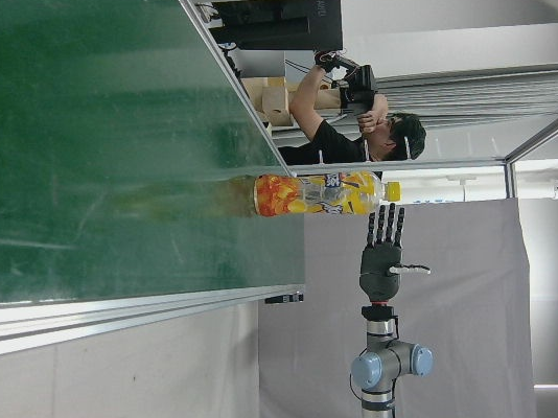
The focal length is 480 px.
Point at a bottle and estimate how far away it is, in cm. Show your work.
Position in the image: (326, 201)
Edge pixels: (327, 174), (327, 212)
Apparent size = 212 - 174 = 38 px
Physical size ≈ 6.3 cm
Depth = focal length * physical size / apparent size = 480 * 6.3 / 38 = 79.6 cm
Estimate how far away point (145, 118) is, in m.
0.345
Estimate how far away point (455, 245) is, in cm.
168.1
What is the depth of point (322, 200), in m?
0.789
